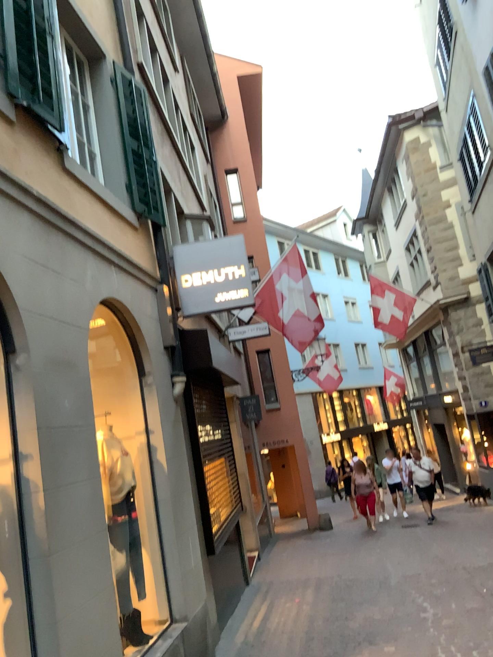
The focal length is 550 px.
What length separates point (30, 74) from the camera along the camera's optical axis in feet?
11.7

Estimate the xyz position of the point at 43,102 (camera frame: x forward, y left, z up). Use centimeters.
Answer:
(359, 132, 143)

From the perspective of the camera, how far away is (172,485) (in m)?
4.83

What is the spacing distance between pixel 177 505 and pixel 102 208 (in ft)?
8.58

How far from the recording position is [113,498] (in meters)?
4.31

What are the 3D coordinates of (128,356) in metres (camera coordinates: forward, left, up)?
(4.78, 1.02, -0.31)

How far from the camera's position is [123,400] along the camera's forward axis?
475cm

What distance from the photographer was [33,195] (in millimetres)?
3252

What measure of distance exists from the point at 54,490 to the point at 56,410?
1.42 ft

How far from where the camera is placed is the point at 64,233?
361 cm

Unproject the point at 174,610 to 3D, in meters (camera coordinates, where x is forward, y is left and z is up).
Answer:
(4.45, 0.57, -2.34)

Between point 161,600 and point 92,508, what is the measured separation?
1560mm

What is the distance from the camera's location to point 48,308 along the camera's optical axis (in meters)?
3.23

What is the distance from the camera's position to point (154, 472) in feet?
15.5

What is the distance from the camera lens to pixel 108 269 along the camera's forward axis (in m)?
4.34
